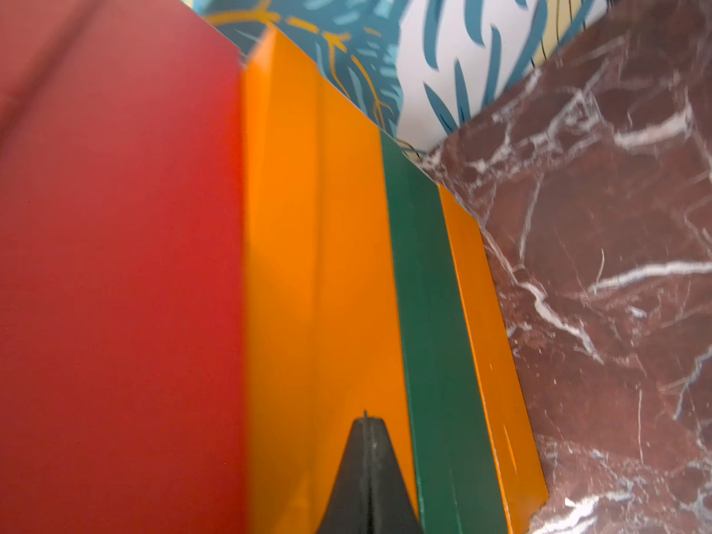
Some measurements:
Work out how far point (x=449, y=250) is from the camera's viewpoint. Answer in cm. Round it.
Roughly 33 centimeters.
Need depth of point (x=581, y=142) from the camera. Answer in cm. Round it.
Roughly 38 centimeters.
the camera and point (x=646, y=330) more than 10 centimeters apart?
Yes.
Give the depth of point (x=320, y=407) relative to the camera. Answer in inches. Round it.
Roughly 6 inches.
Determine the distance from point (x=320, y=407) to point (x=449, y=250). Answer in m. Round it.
Roughly 0.24 meters.
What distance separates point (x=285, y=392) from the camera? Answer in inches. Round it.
Roughly 5 inches.
